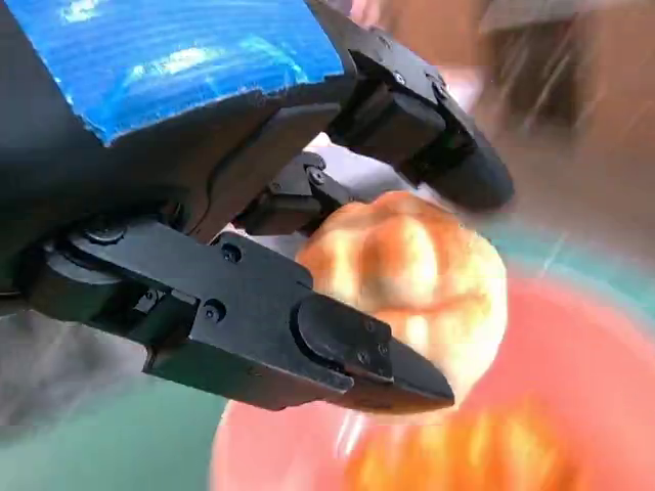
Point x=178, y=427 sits 0.333 m from the camera.
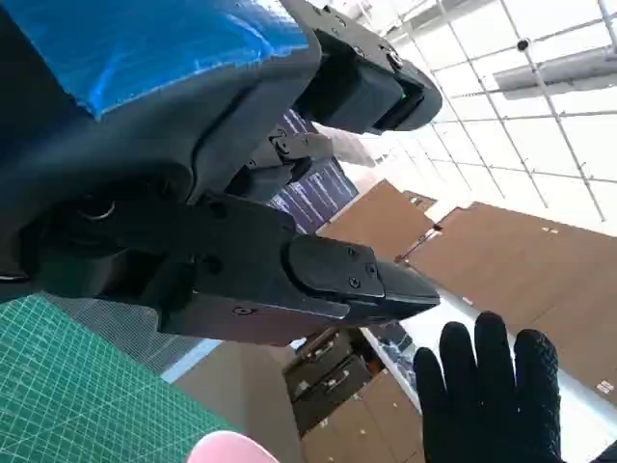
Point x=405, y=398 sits 2.411 m from the camera.
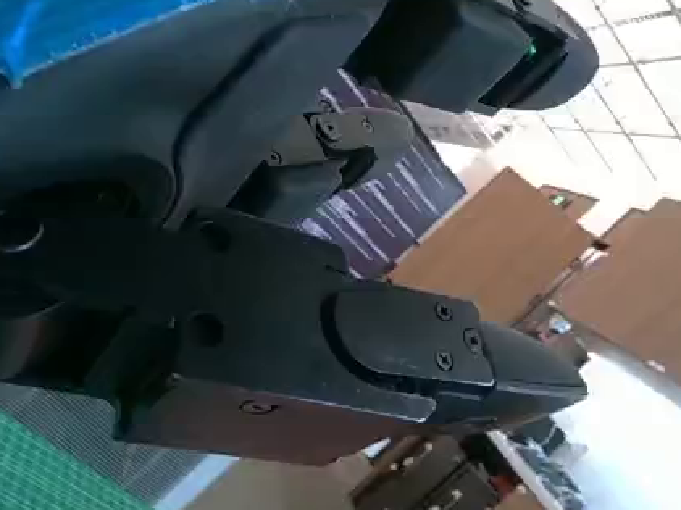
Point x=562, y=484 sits 2.721 m from the camera.
